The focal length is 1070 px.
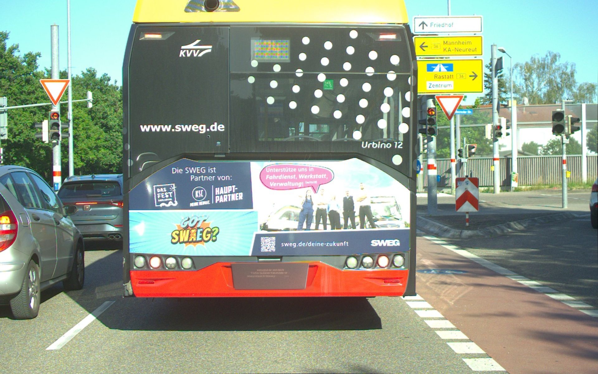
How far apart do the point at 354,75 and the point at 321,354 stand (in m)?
2.35

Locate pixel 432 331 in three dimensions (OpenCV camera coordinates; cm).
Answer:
(127, 139, 1006)

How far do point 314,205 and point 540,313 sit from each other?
3.53 m

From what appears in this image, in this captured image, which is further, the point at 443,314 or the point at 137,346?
the point at 443,314

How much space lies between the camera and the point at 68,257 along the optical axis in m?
12.0

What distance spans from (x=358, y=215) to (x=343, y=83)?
112 centimetres

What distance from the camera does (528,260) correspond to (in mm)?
17624

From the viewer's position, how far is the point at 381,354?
28.5ft

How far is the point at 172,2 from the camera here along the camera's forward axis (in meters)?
9.16

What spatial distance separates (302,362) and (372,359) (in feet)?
1.92

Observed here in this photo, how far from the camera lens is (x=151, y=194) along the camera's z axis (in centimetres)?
913

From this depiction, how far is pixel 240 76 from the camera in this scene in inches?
355

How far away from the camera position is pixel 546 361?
8527mm

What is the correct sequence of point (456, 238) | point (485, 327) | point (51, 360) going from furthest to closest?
1. point (456, 238)
2. point (485, 327)
3. point (51, 360)

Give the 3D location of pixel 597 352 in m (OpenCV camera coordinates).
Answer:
(2.50, 1.40, 8.90)

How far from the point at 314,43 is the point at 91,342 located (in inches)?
128

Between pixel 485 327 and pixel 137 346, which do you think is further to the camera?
pixel 485 327

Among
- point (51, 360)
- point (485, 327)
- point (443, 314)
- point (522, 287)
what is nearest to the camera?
point (51, 360)

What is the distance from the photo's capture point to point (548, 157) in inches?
2567

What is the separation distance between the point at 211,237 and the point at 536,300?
490 centimetres

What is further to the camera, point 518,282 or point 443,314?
point 518,282

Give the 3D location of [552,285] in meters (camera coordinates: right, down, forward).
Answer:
(3.35, 1.33, 13.97)

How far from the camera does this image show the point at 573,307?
11853 mm
